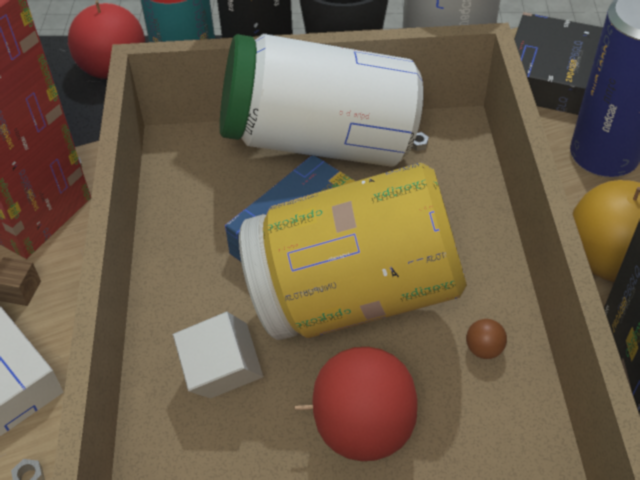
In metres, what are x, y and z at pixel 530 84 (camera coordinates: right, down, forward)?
(0.169, -0.125, 0.698)

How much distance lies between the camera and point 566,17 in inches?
82.07

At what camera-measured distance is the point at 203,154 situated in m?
0.681

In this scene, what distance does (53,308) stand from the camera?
59.3cm

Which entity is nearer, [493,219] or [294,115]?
[294,115]

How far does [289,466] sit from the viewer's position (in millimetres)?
513

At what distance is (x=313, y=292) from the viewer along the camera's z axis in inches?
19.40

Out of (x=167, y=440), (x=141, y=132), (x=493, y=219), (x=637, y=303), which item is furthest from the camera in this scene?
(x=141, y=132)

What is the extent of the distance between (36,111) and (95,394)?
198mm

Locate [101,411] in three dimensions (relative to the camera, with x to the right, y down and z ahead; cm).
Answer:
(-12.4, 9.7, 49.5)

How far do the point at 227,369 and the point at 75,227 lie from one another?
20.1 cm

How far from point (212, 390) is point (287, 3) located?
0.318 meters

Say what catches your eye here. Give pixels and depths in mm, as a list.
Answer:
- block [18,281]: 581 mm

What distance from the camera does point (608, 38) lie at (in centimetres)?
58.0

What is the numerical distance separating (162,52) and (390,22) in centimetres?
151.4

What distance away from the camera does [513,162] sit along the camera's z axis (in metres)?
0.626

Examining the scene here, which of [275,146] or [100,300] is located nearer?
[100,300]

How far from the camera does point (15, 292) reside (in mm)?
584
